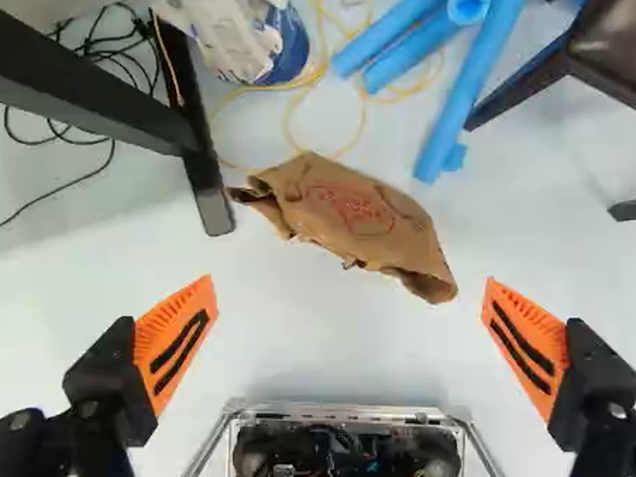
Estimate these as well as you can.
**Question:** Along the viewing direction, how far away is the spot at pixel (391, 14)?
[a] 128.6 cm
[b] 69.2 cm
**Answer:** [b]

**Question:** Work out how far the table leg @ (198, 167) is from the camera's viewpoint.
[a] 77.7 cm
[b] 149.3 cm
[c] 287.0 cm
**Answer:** [a]

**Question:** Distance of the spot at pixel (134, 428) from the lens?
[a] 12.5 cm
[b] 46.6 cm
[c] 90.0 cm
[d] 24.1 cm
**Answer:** [a]

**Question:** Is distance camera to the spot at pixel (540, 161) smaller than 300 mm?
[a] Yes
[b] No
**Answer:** [b]

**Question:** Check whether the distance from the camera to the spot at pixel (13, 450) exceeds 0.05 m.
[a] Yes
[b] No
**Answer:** [a]

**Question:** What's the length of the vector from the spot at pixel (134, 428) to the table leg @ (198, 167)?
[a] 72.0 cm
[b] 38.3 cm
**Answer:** [a]

